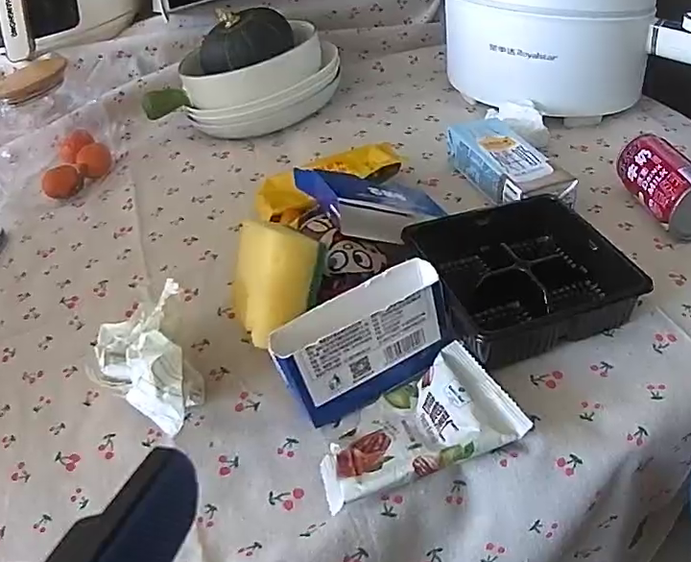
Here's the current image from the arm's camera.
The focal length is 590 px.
Is it the point at 307,342 or the point at 604,30 that's farther from the camera?
The point at 604,30.
At what distance from the camera does the point at 528,21 appear? (in inches) A rough figure will do.
19 inches.
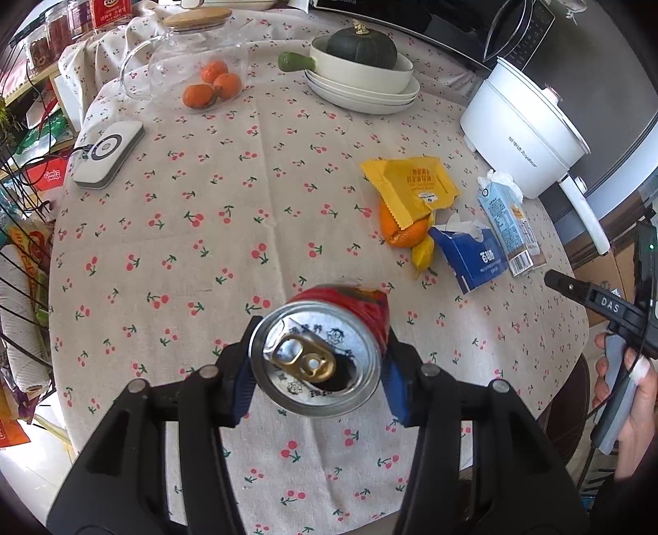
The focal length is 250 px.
Is it the point at 392,204 or the point at 399,411 that's farther from the camera?
The point at 392,204.
At what distance from the camera does the point at 424,329 appear? (in inches) A rough figure will do.
8 inches.
